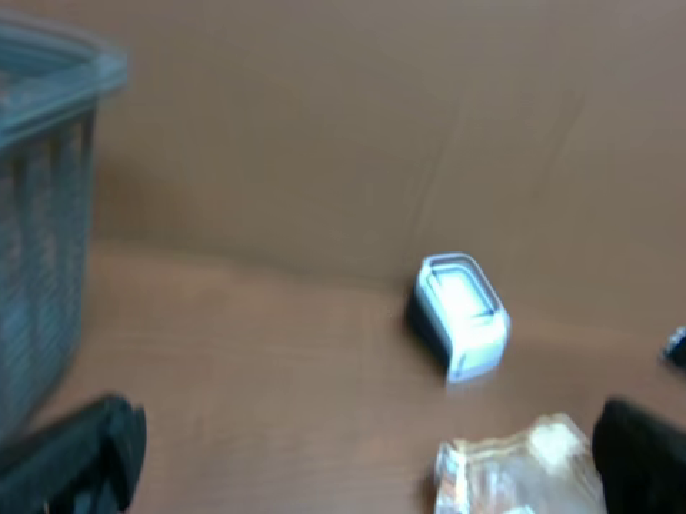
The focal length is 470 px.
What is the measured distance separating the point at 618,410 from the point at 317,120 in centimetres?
49.7

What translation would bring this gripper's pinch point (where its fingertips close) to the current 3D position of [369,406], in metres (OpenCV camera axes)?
(0.027, 0.128, 0.408)

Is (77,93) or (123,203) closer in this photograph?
(77,93)

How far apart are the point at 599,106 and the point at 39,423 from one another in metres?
0.666

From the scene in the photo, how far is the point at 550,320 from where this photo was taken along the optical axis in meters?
0.703

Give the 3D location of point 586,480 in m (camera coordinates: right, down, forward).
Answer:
(0.248, 0.228, 0.461)

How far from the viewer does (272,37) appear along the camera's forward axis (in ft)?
1.619

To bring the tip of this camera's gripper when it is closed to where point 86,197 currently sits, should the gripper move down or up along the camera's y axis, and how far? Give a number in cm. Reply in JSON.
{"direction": "up", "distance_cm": 8.0}

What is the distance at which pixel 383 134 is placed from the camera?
55.0cm

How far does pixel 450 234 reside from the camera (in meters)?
0.622

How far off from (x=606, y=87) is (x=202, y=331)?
1.810 feet

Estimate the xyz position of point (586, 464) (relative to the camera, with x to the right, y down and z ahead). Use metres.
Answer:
(0.259, 0.221, 0.481)

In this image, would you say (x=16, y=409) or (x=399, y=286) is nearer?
(x=16, y=409)

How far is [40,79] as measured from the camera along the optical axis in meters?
0.354

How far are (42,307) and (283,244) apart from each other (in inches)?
12.50

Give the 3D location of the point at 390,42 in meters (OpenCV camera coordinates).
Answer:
(0.052, -0.231, 0.497)

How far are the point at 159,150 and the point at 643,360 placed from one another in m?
0.746

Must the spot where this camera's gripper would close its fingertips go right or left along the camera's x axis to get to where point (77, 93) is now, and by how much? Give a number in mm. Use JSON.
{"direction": "left", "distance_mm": 166}

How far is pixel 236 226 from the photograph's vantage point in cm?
60.9

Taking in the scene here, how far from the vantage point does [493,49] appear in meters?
0.503

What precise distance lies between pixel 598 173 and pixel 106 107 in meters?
0.599

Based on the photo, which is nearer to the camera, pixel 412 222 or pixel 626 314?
pixel 412 222

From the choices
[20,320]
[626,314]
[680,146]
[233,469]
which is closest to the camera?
[20,320]

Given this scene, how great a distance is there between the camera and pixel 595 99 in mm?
533

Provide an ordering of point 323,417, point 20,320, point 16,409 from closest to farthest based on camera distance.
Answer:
point 20,320
point 16,409
point 323,417

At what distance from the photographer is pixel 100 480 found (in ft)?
0.280

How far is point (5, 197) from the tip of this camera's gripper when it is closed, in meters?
0.261
